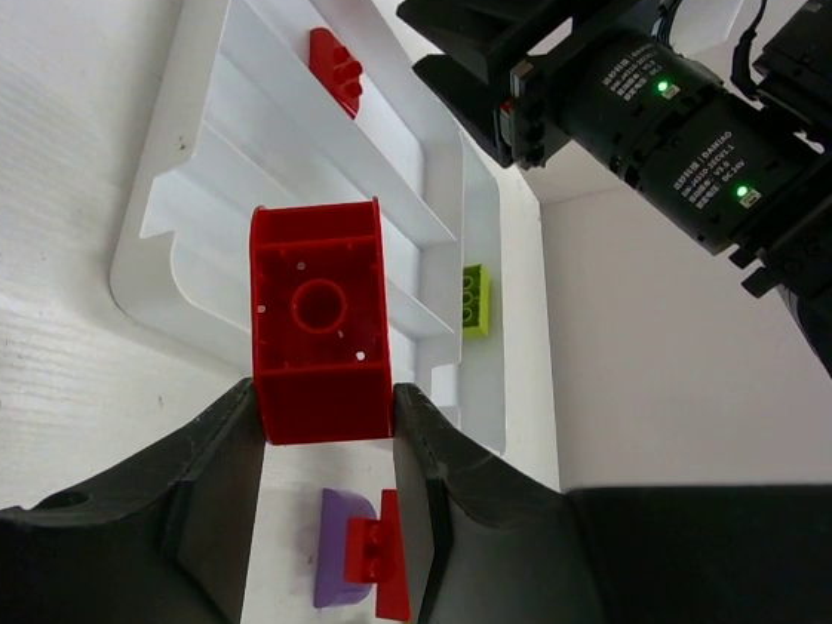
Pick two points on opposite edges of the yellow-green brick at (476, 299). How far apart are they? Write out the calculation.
Actual span ≈ 6.8 cm
Edge pixels: (476, 264), (476, 337)
Apparent span = 337 - 264 = 73 px
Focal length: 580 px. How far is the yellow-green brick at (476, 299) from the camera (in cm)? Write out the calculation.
Depth = focal length × actual span / apparent span = 580 × 6.8 / 73 = 54.0 cm
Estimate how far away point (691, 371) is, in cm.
78.0
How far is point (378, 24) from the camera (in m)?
0.398
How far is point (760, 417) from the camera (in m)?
0.725
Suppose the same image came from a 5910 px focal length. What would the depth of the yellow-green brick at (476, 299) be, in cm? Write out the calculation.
Depth = focal length × actual span / apparent span = 5910 × 6.8 / 73 = 550.5 cm
